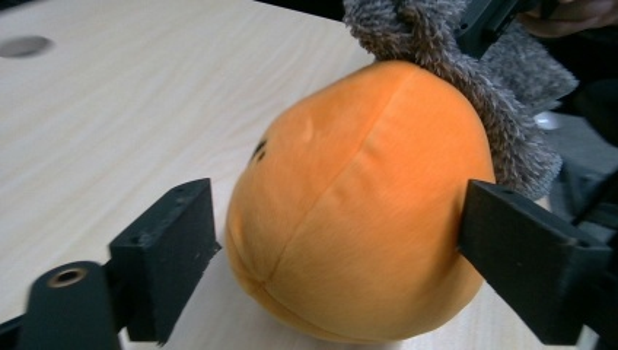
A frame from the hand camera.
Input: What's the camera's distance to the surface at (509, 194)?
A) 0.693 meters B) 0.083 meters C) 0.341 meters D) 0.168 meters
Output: B)
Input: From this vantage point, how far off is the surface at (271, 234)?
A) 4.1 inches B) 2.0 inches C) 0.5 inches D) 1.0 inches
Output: A)
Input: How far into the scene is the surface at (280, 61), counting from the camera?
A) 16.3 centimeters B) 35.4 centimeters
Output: B)
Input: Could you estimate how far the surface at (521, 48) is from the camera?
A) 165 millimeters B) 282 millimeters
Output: A)
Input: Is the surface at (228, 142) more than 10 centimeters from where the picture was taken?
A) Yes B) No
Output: A)
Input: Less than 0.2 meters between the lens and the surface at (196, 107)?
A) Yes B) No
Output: B)
